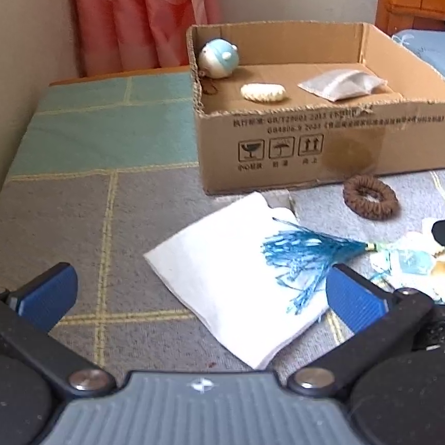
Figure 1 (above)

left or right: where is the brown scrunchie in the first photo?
right
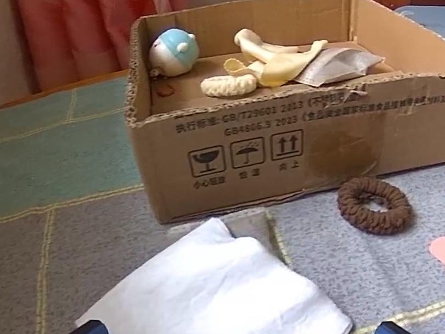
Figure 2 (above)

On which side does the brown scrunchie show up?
right
